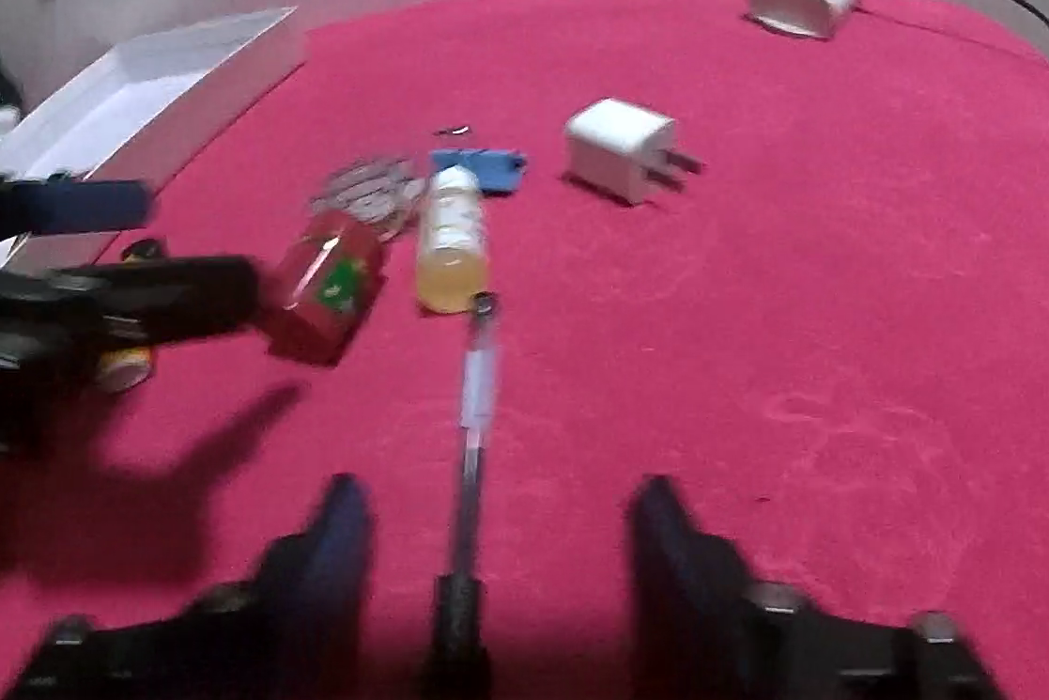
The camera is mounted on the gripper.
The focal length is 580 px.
Is the white adapter at (801, 0) farther from the camera than the small bottle at (452, 234), or is it the other way around?
=> white adapter
What's the distance to the white charger cube at (613, 140) from the camera position? Give it in centimetres. No need to be exact.
=> 18
To pick up the small bottle at (452, 234), how wide is it across? Give it in centimetres. No need to be exact.
=> 2
